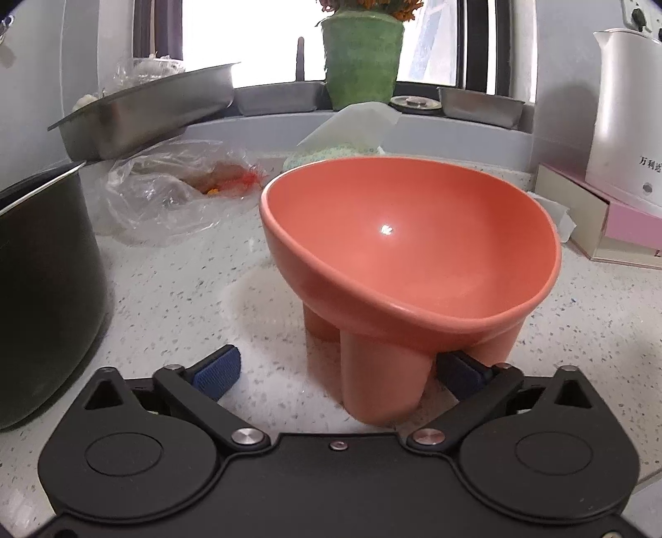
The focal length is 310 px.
Need depth of the point at (359, 228) from the camera.
(a) 0.110 m (b) 0.503 m (c) 0.303 m (d) 0.182 m
Answer: (d) 0.182 m
In this picture, how far from the camera is the point at (334, 13)?
(a) 1.572 m (b) 0.336 m (c) 0.727 m
Answer: (b) 0.336 m
How far does the point at (130, 170) lie from the point of view of this shot?
(a) 1.080 m (b) 0.264 m (c) 0.533 m
Answer: (b) 0.264 m
whether the point at (146, 375) is farther from the viewer than the point at (115, 90)
(a) No (b) Yes
Answer: (a) No
The point at (591, 179): how much farther than the point at (142, 276)?
(a) 0.017 m (b) 0.031 m (c) 0.056 m (d) 0.010 m
Answer: (c) 0.056 m
